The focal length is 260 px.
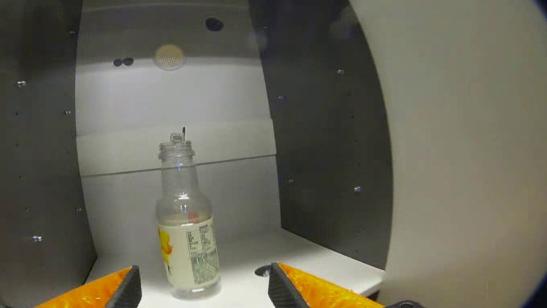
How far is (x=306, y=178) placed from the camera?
377mm

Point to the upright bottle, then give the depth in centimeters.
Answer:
(186, 234), 21.8 centimeters

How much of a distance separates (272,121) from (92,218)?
345 millimetres

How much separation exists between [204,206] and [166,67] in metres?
0.28

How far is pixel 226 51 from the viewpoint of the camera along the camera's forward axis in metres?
0.42

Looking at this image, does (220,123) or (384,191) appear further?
(220,123)

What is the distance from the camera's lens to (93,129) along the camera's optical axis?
30.9cm

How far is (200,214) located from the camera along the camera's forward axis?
0.767 feet

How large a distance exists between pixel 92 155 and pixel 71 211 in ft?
0.35

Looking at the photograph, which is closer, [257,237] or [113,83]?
[113,83]

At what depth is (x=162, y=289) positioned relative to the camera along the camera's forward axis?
0.24 meters

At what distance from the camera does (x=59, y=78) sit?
234 millimetres

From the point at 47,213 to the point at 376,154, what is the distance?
1.117ft

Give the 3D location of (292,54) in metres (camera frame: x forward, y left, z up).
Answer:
(0.362, -0.035, 0.168)

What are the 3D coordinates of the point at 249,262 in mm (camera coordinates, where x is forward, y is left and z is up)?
(319, 25, -166)

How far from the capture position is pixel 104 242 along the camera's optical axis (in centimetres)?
30.7

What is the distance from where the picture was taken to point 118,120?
0.33 m

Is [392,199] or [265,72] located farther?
[265,72]
